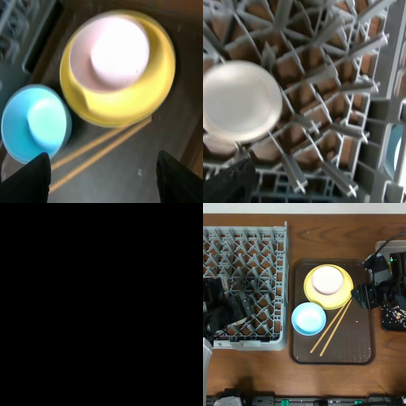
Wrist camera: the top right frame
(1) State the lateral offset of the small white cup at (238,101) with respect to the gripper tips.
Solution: 68 mm left.
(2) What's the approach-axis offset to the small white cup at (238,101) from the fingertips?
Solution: 48 mm.
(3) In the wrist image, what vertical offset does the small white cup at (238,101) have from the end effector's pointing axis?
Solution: 14 mm up.
